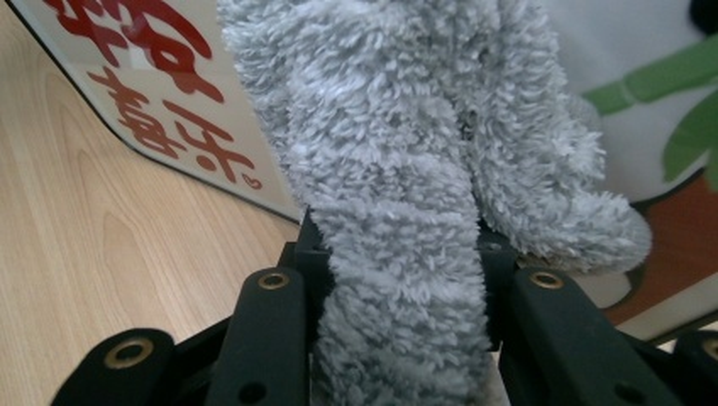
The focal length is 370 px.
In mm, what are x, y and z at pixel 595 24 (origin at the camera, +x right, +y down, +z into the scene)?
(47, -35, 72)

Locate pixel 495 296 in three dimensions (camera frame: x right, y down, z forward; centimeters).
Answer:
(2.9, 2.0, 7.8)

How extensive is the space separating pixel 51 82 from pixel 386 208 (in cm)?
34.0

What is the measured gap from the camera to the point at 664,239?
8.1 centimetres

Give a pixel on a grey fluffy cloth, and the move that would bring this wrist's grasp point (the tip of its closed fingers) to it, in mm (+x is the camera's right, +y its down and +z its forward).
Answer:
(398,170), offset (-1, -13, -42)

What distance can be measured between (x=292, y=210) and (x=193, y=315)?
80 mm

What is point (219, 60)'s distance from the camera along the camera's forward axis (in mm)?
130

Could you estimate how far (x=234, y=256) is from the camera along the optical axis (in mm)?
208

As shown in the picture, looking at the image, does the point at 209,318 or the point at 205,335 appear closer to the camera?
the point at 205,335

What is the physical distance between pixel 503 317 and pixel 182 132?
0.175m

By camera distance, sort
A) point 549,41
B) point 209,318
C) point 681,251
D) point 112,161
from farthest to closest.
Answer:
1. point 112,161
2. point 209,318
3. point 681,251
4. point 549,41

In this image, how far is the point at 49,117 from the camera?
27.4 centimetres

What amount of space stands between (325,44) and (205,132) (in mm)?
124

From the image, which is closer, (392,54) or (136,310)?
(392,54)

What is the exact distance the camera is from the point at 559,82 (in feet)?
0.224

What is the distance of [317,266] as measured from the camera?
7.8 cm

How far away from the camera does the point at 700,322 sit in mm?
112

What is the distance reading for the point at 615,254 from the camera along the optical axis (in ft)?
0.263
